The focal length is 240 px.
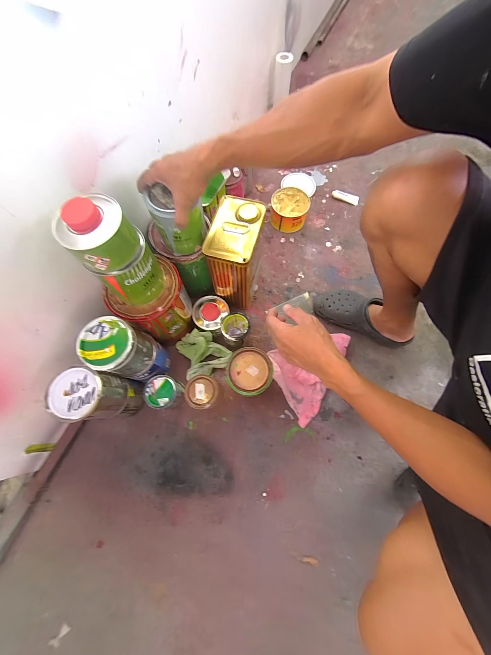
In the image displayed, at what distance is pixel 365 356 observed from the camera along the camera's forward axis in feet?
2.228

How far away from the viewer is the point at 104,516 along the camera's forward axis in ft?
1.855

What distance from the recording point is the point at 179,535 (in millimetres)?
552

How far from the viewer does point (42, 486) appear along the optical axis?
22.55 inches

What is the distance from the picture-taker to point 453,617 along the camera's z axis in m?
0.257

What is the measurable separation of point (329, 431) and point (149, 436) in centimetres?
46.2

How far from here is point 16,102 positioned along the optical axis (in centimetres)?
31.6

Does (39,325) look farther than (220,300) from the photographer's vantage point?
No

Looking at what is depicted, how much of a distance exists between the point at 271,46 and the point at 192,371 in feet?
4.207

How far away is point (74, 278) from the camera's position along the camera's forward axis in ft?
1.533

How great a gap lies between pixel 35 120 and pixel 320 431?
79.6cm

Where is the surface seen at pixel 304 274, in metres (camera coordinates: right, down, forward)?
(0.190, -0.170, 0.768)

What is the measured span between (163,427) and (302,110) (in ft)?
2.220

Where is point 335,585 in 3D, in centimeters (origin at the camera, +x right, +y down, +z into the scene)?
(19.7, 56.2, 52.5)

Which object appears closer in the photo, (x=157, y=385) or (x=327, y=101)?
(x=327, y=101)

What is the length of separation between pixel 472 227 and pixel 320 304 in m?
0.409

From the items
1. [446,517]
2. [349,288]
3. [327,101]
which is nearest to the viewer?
[327,101]

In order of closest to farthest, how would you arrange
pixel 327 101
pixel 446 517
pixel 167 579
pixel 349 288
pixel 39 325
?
1. pixel 327 101
2. pixel 446 517
3. pixel 39 325
4. pixel 167 579
5. pixel 349 288

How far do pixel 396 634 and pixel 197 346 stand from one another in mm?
563

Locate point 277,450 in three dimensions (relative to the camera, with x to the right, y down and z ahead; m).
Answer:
(0.080, 0.310, 0.605)

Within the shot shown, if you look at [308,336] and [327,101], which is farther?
[308,336]

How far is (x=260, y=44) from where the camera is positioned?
0.894 m

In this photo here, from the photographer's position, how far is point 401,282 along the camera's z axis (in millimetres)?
414
